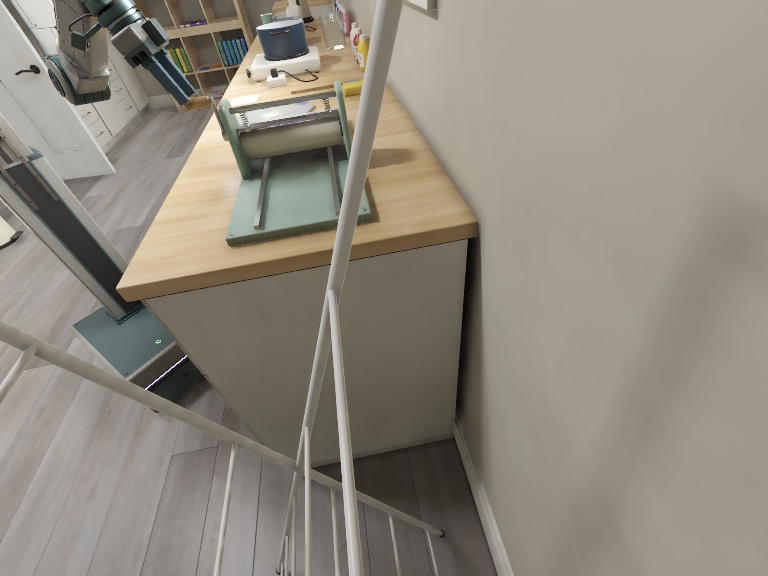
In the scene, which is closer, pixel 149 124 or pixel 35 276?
pixel 35 276

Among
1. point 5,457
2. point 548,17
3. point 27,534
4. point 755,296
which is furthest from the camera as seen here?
point 5,457

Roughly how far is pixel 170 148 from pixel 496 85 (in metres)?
4.070

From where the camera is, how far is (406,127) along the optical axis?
983mm

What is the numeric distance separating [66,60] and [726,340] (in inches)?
44.66

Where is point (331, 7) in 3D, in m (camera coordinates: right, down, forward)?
(-0.550, -2.937, 3.733)

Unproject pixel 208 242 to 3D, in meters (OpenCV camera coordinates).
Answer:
(-0.333, -0.086, 0.676)

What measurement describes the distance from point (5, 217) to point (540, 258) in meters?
4.101

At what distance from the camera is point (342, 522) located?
110.6cm

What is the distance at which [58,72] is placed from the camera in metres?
0.797

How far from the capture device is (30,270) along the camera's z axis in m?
2.293

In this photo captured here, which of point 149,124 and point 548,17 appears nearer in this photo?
point 548,17

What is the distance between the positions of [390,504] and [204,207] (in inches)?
40.01

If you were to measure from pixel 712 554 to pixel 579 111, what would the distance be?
37.3 cm

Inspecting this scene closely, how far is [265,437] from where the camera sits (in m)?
1.036

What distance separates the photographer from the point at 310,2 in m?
3.700

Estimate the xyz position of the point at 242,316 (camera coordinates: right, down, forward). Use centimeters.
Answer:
(-27.6, 5.6, 69.6)

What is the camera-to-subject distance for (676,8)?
219mm

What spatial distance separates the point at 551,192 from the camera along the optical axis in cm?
39.3

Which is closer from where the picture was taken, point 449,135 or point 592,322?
point 592,322

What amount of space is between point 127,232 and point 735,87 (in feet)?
10.070

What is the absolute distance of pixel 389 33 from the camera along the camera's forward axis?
193 mm

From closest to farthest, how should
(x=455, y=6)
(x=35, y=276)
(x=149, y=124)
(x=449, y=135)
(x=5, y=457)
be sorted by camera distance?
1. (x=455, y=6)
2. (x=449, y=135)
3. (x=5, y=457)
4. (x=35, y=276)
5. (x=149, y=124)
